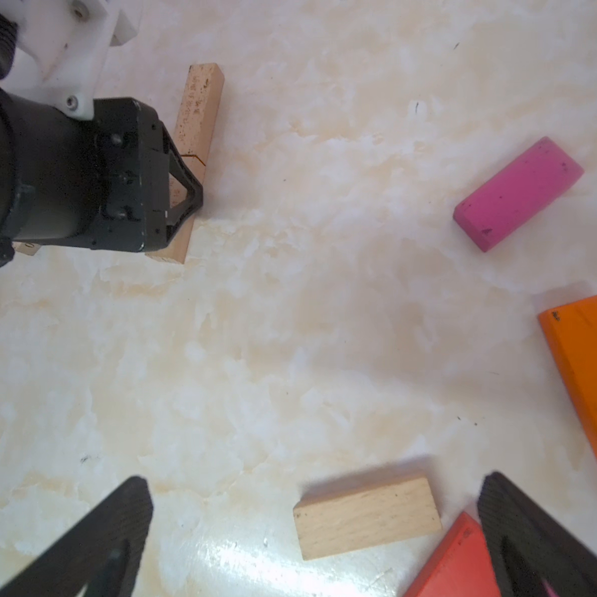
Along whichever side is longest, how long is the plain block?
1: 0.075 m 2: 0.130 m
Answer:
1
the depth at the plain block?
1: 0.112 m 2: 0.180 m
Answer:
2
